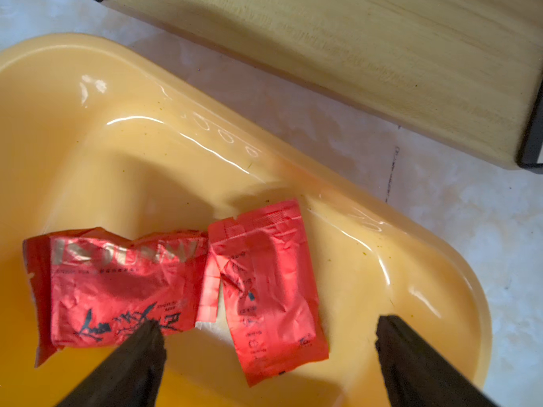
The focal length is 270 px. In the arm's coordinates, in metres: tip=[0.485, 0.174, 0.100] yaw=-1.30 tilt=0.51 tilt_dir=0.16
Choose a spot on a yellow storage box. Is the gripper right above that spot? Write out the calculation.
Yellow storage box: pixel (49, 55)
Where the gripper would land: (262, 286)
Error right in the image ≈ -0.090 m
Error up in the image ≈ 0.101 m
Image right, in the arm's axes = (cos(yaw), sin(yaw)) = (cos(-1.30), sin(-1.30)) = (0.267, -0.964)
Image up, in the arm's axes = (-sin(yaw), cos(yaw)) = (0.964, 0.267)
Move = error right · image right + error up · image up = -0.090 · (0.267, -0.964) + 0.101 · (0.964, 0.267) = (0.073, 0.114) m
Target = tip + move = (0.485, 0.174) + (0.073, 0.114) = (0.558, 0.288) m
Distance to move = √(0.073² + 0.114²) = 0.135 m
Lined up (within 0.02 m)? 0.135 ≥ 0.02, so no
